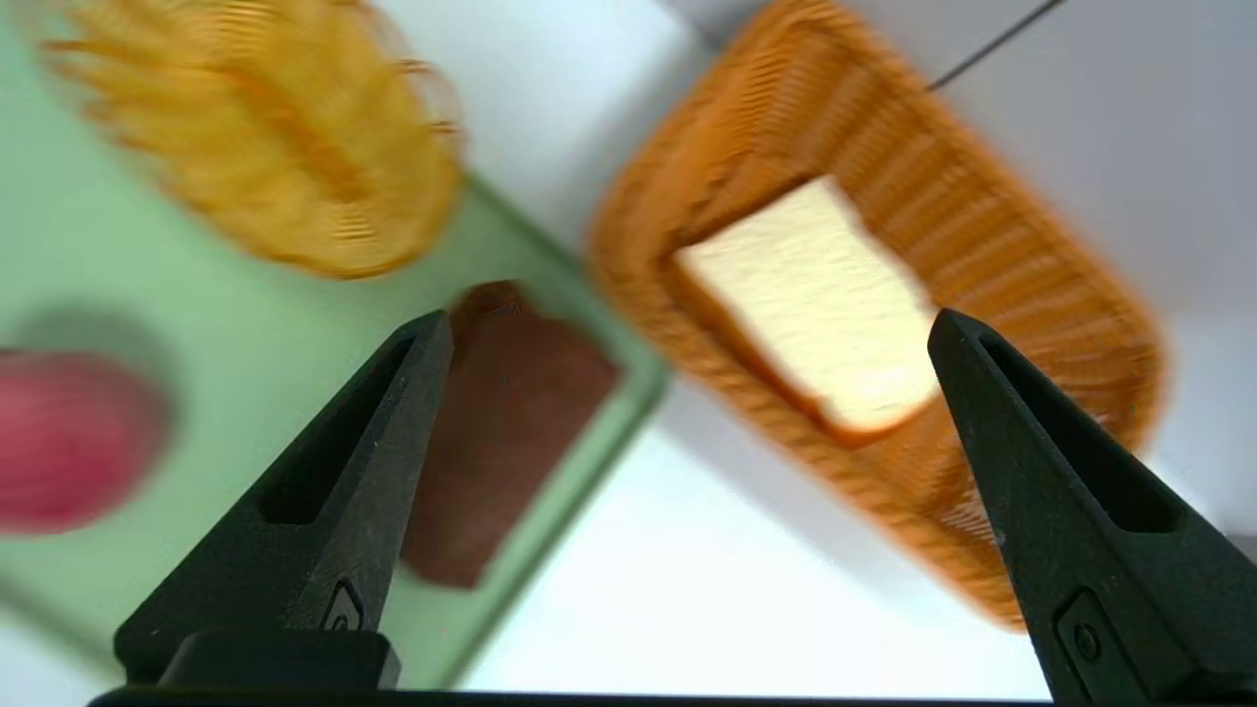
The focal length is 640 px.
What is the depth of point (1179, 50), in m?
0.263
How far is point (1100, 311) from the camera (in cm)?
35.2
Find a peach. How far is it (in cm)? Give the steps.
Location: (69, 441)
Endpoints: (84, 353), (84, 524)
Size in the image = 524 - 353 = 171 px
Real size ≈ 6.2 cm
Distance from the camera = focal length * real size / size in the image = 640 * 6.2 / 171 = 23.2 cm
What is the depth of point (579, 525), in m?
0.330
